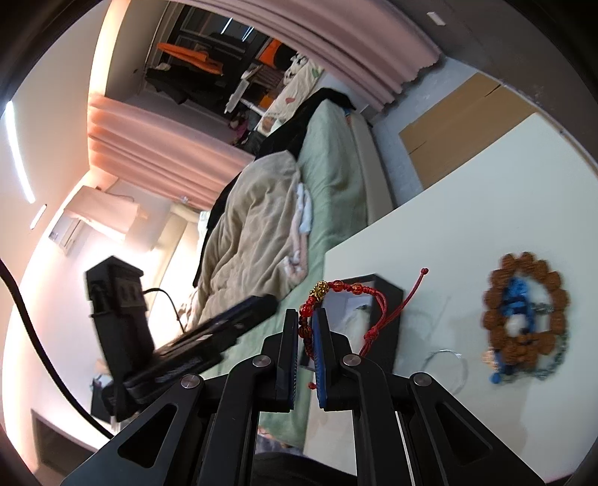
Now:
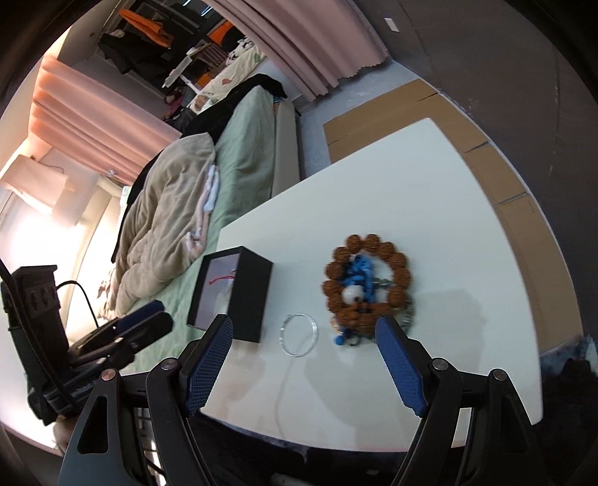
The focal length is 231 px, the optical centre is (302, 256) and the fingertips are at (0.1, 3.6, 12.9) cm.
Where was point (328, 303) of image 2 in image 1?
[490, 338]
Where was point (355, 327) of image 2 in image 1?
[521, 363]
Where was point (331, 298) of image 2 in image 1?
[495, 332]
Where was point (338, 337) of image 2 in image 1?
[495, 375]
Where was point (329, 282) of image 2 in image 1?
[490, 312]
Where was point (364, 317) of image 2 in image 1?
[530, 351]
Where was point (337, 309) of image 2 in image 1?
[502, 345]
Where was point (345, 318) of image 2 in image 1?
[512, 354]
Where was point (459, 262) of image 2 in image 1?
out of view
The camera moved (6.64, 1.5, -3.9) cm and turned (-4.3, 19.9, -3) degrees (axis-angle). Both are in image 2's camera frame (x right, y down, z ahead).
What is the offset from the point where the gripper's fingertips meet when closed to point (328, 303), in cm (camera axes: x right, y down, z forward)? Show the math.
Match in image 1: (490, 338)
Lens distortion: too large to triangulate
Depth by eye: about 20.6 cm
Right of the camera = (x - centre x) * depth / focal length = (328 - 302) * 20.6 / 231 = 2.3 cm
Down from the camera = (y - centre y) * depth / focal length = (303 - 256) * 20.6 / 231 = 4.2 cm
Offset = (right, down, depth) - fingertips = (2.3, 4.2, 20.6) - (0.1, 3.6, 12.9) = (2.2, 0.6, 7.7) cm
Between the fingers? no
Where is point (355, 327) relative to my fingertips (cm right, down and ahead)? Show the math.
Match in image 1: (521, 363)
Lens distortion: too large to triangulate
Depth by eye: about 18.6 cm
Right of the camera: about 4.5 cm
Down from the camera: about 6.0 cm
Offset = (right, down, depth) - fingertips = (4.5, 6.0, 18.6) - (0.1, 3.6, 12.9) = (4.4, 2.4, 5.7) cm
Between the fingers? no
